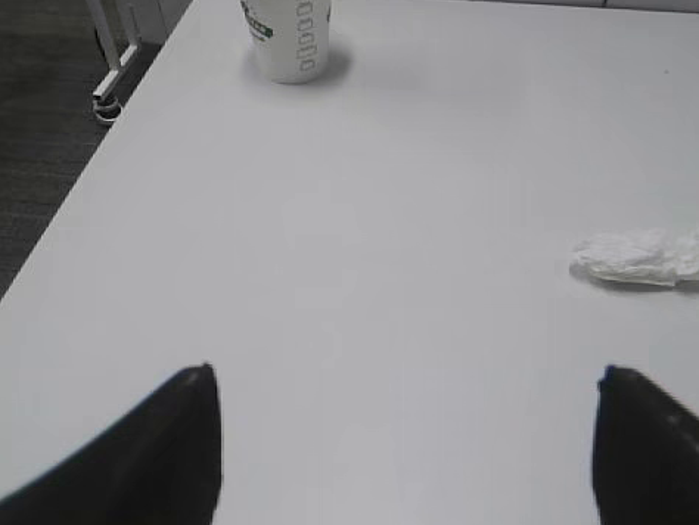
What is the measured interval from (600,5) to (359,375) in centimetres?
46.8

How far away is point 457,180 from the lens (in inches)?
20.23

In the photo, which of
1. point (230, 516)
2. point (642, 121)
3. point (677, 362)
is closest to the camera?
point (230, 516)

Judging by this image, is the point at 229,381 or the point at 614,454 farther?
the point at 229,381

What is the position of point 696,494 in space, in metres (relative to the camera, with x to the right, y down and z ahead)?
(0.040, 0.027, 0.083)

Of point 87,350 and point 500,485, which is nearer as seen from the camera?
point 500,485

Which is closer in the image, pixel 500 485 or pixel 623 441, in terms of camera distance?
pixel 623 441

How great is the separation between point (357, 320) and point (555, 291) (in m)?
0.124

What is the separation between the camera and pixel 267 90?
1.943ft

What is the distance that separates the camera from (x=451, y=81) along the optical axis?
23.42 inches

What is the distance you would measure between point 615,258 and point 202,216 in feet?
0.890

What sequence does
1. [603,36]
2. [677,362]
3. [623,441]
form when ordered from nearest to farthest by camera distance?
[623,441] → [677,362] → [603,36]

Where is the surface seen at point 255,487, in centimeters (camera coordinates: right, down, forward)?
(-4.6, 11.1, 36.9)

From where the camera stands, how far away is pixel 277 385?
1.334ft

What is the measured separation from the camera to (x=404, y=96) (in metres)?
0.583

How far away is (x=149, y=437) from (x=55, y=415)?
336 millimetres

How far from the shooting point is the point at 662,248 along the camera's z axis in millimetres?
437

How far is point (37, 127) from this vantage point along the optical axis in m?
1.771

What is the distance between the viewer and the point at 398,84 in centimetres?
59.4

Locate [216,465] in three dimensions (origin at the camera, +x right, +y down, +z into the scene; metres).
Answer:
(-0.021, 0.032, 0.120)

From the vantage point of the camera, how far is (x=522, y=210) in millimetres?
491

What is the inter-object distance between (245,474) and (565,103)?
0.379 metres

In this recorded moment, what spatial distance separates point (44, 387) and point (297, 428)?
14.1cm
